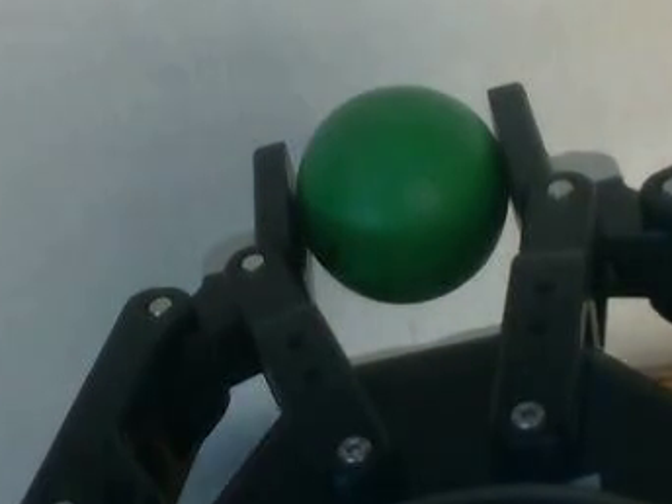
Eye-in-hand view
(1) how far away is pixel x=338, y=327 from pixel x=47, y=417
I need it in cm.
Solution: Roughly 11.2 cm.
(2) Is pixel x=536, y=8 nearer than 16 cm to the camera or not? True or false?
Solution: False.
(3) What's the z-distance of pixel x=229, y=24 from the camera? I need it in cm.
Solution: Roughly 34.0 cm.
(4) How far apart are pixel x=223, y=2 and pixel x=463, y=40 in real space, point to point? I need it in cm.
Solution: Roughly 6.8 cm.
